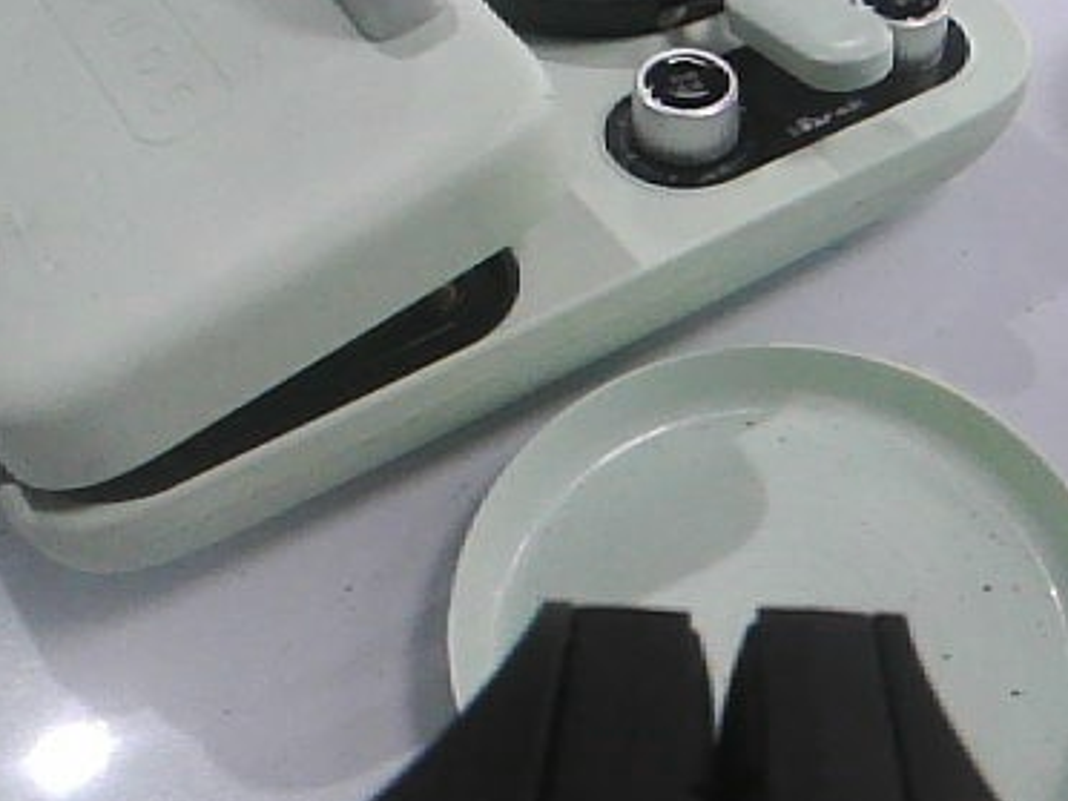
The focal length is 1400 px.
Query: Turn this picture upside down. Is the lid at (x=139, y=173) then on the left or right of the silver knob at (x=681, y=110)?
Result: right
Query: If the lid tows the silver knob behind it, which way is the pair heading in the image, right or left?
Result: left
